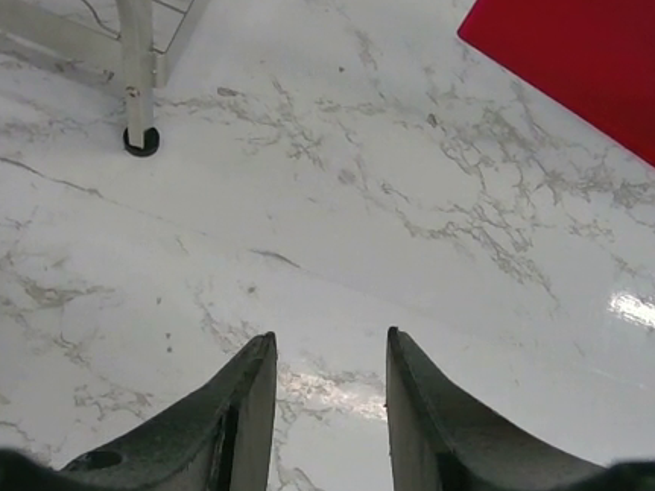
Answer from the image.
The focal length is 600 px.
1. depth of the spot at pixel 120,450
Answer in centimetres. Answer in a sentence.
The spot at pixel 120,450 is at a depth of 7.7 centimetres.
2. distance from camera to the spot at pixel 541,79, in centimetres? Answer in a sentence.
From the lens, the spot at pixel 541,79 is about 53.1 centimetres away.
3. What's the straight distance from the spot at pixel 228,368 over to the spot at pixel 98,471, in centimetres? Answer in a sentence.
As the crow flies, the spot at pixel 228,368 to the spot at pixel 98,471 is 5.0 centimetres.
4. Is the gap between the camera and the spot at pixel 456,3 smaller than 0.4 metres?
No.
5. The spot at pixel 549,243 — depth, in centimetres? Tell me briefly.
The spot at pixel 549,243 sits 46.2 centimetres from the camera.
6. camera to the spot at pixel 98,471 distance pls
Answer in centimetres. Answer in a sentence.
Along the camera's viewing axis, the spot at pixel 98,471 is 6.7 centimetres out.
